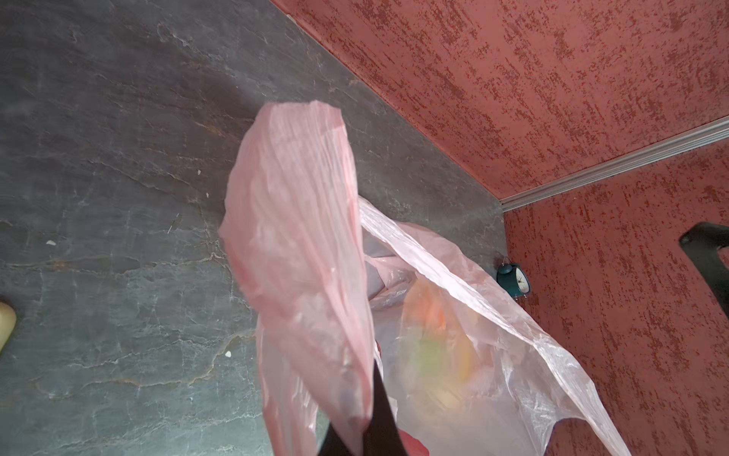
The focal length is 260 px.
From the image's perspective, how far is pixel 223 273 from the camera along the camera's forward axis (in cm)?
31.5

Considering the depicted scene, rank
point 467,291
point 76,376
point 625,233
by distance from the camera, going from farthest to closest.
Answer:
point 625,233, point 76,376, point 467,291

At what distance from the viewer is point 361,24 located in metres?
0.522

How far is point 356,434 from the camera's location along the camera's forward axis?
63mm

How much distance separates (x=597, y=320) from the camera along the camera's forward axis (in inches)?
27.02

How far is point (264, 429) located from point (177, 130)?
1.170 feet

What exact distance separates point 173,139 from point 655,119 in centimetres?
100.8

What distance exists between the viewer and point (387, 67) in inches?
23.15

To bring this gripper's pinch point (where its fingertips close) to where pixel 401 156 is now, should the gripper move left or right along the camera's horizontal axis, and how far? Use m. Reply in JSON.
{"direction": "right", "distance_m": 0.096}

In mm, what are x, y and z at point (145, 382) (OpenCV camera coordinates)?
(-210, 141, 249)

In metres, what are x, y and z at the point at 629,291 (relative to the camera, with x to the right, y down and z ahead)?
(0.689, 0.156, 0.658)

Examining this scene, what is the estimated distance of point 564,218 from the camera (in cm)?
82.3

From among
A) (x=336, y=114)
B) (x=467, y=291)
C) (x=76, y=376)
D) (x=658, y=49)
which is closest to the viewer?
(x=336, y=114)

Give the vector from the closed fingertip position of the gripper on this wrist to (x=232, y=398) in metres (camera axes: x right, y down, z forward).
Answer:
(-0.145, 0.130, 0.194)

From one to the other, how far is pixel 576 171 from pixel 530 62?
1.494ft

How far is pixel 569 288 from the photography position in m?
0.755

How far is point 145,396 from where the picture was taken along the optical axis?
246 millimetres

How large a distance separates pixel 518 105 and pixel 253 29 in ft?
1.982

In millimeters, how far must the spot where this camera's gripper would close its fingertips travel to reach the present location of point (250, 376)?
274

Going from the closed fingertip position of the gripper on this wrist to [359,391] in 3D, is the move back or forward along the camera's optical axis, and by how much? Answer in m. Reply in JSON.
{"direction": "back", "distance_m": 0.019}

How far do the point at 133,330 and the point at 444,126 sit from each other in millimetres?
736

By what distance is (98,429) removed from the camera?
223mm

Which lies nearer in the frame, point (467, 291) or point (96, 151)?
point (467, 291)

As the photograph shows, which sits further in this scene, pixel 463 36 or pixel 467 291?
pixel 463 36

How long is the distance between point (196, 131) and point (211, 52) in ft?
0.436

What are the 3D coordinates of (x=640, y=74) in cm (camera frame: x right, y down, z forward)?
(58.4, -29.8, 53.6)

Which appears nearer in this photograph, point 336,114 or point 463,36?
point 336,114
